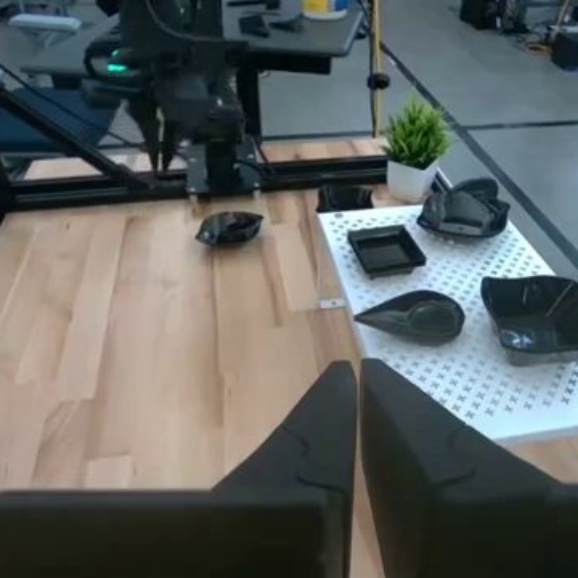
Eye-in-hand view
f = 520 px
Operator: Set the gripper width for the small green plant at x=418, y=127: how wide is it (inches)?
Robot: ~4.0 inches
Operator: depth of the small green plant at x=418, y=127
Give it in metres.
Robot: ~0.811 metres
